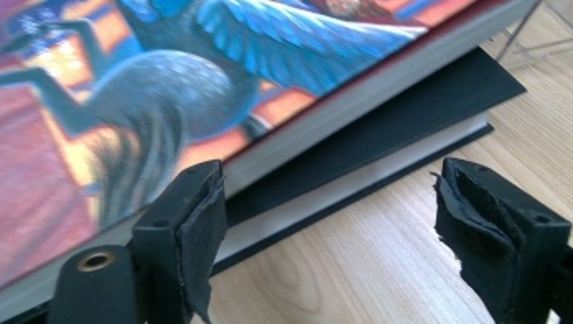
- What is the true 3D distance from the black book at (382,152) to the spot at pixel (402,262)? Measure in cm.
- Roughly 5.4 cm
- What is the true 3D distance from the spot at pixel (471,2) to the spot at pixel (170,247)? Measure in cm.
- Roughly 13.5 cm
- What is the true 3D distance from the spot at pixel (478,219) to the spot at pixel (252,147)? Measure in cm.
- Roughly 6.3 cm
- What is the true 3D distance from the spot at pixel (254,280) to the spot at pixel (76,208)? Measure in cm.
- Roughly 8.4 cm
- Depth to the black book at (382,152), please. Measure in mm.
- Roughly 151 mm
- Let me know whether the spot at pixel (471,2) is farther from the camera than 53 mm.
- Yes
